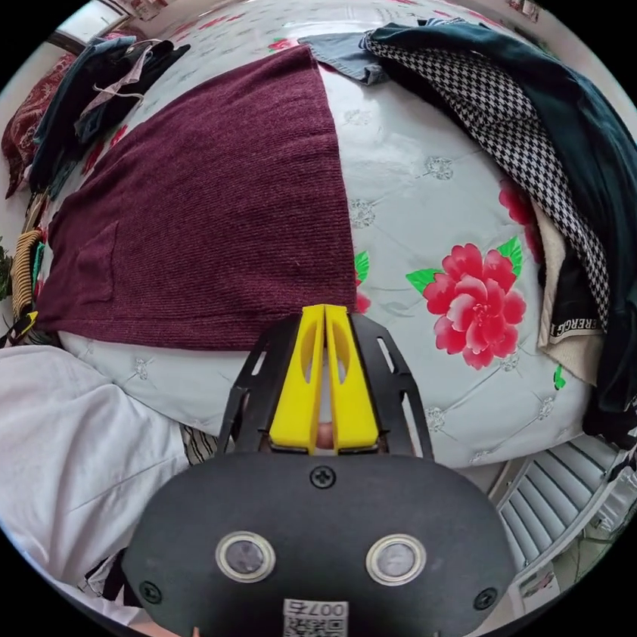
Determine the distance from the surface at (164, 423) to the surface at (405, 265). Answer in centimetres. 44 cm.
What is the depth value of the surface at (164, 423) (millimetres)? 290 mm.
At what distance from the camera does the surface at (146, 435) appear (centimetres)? 26 cm.
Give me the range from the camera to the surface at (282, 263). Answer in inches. 8 in.
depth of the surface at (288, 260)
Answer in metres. 0.21 m.
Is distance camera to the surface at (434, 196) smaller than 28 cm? Yes.
